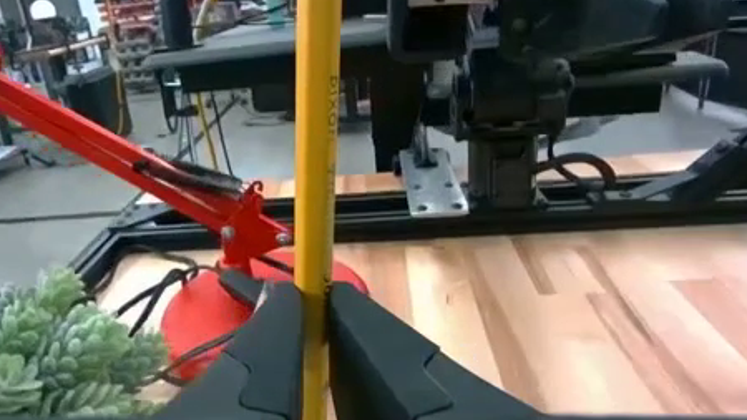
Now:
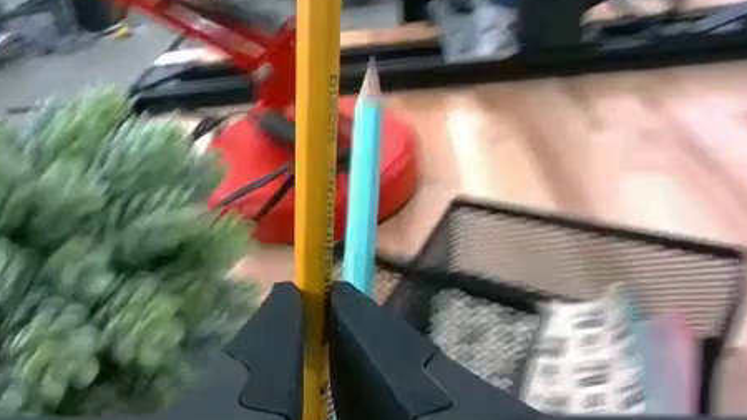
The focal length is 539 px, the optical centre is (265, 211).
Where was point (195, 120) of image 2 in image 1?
[165, 267]
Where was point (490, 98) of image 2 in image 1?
[446, 254]
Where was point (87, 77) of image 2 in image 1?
[87, 189]
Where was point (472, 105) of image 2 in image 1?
[429, 260]
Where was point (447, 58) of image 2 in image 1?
[411, 211]
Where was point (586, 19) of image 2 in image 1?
[533, 183]
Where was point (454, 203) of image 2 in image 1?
hidden
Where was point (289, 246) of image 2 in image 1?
hidden
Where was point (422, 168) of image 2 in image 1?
hidden
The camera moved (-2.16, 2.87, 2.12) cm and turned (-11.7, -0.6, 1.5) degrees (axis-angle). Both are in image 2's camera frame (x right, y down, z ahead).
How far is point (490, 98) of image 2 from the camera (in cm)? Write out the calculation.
Match in image 1: (446, 254)
Lens distortion: small
With the camera's turn undone = (446, 254) rotated by (11.7, 0.6, -1.5) degrees = (453, 139)
Parallax in y = 139 - 98 = 41 px
Pixels from centre = 139 - 211 = -72 px
Depth = (focal length * move down - pixels from centre * move ahead) / parallax = (539 * 2.87 - (-72) * 2.12) / 41 = (1546.93 - (-152.64)) / 41 = 1699.57 / 41 = 41.5 cm
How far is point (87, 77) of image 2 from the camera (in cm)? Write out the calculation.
Match in image 1: (87, 189)
Lens distortion: small
With the camera's turn undone = (87, 189) rotated by (11.7, 0.6, -1.5) degrees = (86, 81)
Parallax in y = 81 - 77 = 4 px, too small to triangulate
Depth ≈ 301.5 cm
